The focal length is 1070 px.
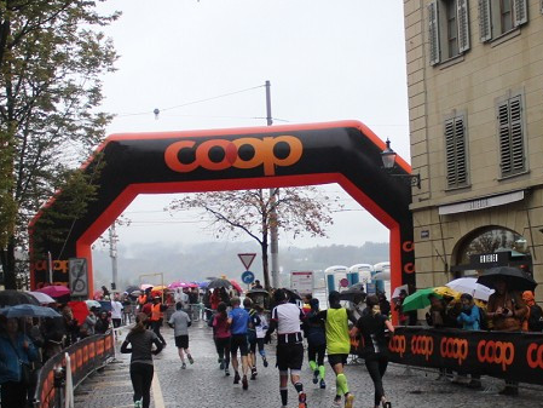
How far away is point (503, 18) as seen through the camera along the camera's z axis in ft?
93.7

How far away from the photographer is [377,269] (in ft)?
210

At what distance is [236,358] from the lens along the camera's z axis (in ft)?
73.8

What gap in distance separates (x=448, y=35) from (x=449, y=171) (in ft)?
13.1

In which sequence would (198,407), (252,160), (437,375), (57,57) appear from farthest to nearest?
1. (252,160)
2. (57,57)
3. (437,375)
4. (198,407)

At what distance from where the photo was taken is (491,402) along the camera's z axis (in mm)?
16623

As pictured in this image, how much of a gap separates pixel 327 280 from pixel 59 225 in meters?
34.2

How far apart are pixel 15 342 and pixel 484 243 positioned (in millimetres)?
18167

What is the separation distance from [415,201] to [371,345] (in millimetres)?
18704

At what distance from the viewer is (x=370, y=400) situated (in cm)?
1763

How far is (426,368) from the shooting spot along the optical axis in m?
22.8

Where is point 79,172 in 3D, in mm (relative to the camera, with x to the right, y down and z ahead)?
(-5076, -816, 28765)

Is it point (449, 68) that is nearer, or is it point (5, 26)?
point (5, 26)

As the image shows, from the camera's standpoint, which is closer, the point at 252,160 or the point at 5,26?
the point at 5,26

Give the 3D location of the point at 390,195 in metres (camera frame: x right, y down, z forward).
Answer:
(3.71, -0.26, 33.31)

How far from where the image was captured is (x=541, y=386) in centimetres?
1739

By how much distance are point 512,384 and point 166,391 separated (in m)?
6.99

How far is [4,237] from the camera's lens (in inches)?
812

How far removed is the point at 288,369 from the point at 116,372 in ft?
41.2

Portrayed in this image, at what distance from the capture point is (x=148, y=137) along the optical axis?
107 feet

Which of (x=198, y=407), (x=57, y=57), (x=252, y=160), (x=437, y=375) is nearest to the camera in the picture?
(x=198, y=407)

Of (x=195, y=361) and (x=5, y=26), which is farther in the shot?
(x=195, y=361)

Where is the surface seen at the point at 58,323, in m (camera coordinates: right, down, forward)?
(-4.63, 2.62, 23.53)
